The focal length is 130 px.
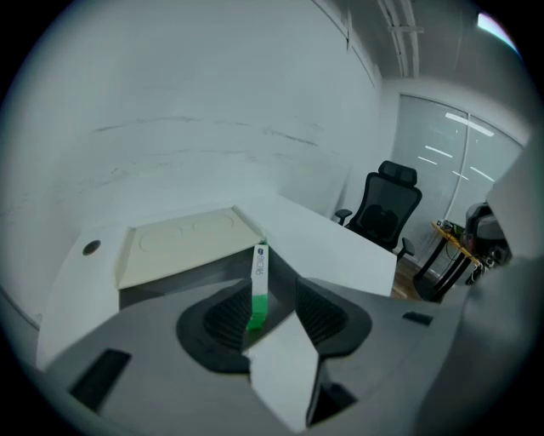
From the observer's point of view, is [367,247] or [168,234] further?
[367,247]

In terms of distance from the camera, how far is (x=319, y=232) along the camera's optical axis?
1.194 ft

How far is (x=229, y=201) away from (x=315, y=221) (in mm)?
333

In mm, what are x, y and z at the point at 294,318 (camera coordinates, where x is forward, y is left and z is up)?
(147, -29, -137)

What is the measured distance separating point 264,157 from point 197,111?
303mm

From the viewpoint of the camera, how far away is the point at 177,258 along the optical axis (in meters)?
0.13

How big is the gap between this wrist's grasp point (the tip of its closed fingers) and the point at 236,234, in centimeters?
11.1

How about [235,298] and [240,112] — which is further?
[240,112]

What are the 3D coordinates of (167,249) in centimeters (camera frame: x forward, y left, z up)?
(14.1, 14.1, -4.4)

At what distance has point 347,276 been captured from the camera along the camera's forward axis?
0.22 metres

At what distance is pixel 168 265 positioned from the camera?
0.12 m

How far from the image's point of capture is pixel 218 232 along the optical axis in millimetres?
193

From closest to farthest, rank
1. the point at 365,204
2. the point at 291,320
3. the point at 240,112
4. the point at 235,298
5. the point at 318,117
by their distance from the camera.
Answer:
the point at 235,298
the point at 291,320
the point at 240,112
the point at 318,117
the point at 365,204

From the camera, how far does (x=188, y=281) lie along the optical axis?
0.489ft

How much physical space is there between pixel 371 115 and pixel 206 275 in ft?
6.15

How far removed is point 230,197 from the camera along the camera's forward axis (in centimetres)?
49.4

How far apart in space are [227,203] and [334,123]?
82.7 cm

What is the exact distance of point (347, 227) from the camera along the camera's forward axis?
43.01 inches

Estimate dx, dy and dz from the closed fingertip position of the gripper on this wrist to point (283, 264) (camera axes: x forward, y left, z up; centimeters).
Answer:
(10.2, -1.0, -2.7)

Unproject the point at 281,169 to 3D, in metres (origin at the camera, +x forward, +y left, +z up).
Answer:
(0.596, -0.043, 0.230)

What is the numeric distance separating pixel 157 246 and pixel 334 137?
40.06 inches

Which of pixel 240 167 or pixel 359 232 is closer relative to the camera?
pixel 240 167

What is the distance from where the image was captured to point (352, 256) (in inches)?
11.04

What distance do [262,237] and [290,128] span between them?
54.9 centimetres

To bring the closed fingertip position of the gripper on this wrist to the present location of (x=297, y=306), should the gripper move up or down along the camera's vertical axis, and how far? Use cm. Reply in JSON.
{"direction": "down", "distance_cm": 1.9}

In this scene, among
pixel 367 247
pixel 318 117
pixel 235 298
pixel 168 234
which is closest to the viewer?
pixel 235 298

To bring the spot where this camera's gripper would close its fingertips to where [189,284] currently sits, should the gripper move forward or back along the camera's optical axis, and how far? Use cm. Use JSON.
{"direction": "forward", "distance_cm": 4.3}
